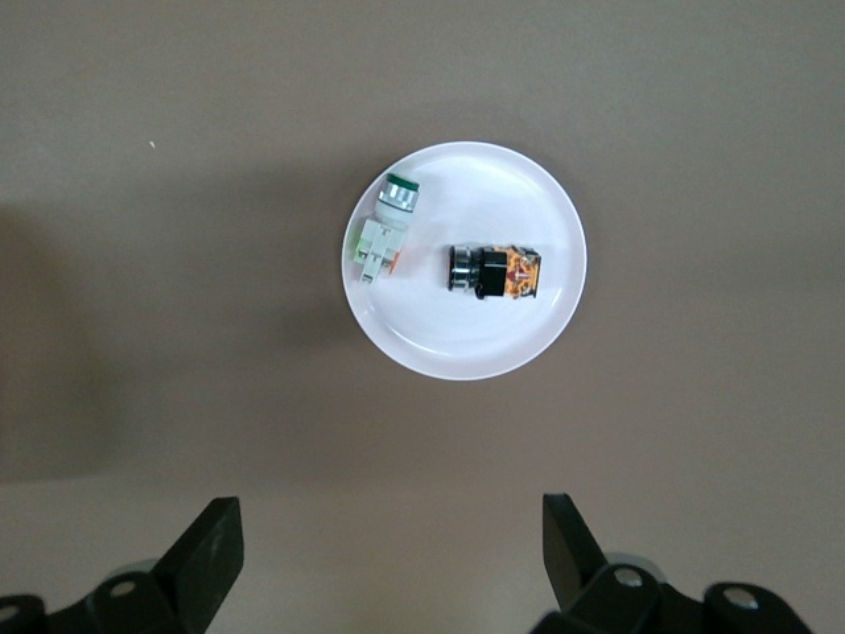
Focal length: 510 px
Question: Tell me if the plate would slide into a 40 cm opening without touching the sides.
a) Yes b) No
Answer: a

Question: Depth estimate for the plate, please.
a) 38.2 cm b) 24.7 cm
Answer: a

